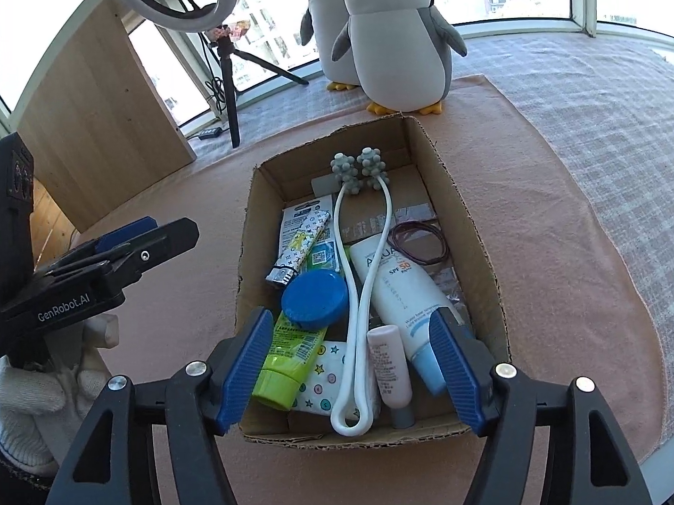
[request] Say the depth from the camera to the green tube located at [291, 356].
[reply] 0.177 meters
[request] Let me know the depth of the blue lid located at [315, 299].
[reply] 0.201 meters
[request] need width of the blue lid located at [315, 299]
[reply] 0.049 meters
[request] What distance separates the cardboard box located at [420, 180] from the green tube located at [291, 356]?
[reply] 0.206 meters
